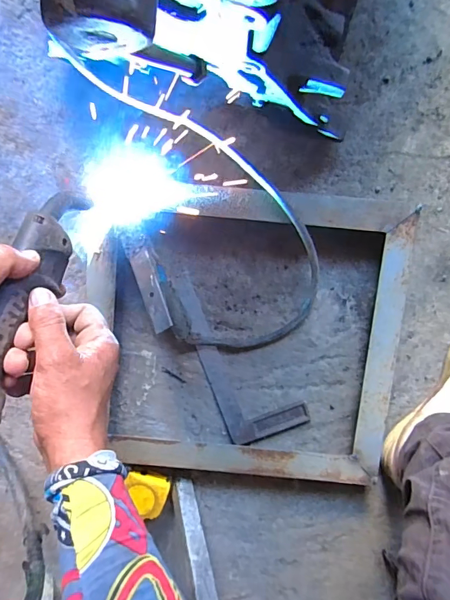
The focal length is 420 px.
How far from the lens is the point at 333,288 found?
555 millimetres

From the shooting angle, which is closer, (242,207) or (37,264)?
(37,264)

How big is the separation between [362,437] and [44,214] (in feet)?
1.505

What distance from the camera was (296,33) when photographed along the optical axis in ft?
1.296

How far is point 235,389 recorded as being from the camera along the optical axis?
22.60 inches

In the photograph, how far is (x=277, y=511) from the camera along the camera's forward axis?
1.983ft

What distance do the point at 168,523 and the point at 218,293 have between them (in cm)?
33.8

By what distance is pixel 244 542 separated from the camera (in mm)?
610

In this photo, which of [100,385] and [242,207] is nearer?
[100,385]

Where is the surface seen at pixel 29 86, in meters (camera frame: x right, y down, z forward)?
(-0.246, -0.268, 0.526)

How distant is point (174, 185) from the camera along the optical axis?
497mm

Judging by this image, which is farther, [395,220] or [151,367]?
[151,367]

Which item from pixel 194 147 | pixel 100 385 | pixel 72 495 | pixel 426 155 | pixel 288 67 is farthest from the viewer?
pixel 426 155

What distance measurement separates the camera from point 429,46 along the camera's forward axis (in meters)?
0.524

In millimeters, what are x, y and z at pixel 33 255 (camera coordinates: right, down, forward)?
(-149, -34, 327)

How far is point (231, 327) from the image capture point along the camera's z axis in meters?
0.567

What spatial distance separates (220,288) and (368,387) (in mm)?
230

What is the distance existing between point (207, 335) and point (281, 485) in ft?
0.796

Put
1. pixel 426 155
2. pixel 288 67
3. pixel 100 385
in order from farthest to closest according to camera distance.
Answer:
pixel 426 155 > pixel 288 67 > pixel 100 385

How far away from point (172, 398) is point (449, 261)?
41.7 centimetres

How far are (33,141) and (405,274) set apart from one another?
0.497 m

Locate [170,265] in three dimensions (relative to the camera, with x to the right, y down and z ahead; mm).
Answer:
(-72, -46, 551)

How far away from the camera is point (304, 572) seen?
61.3 cm
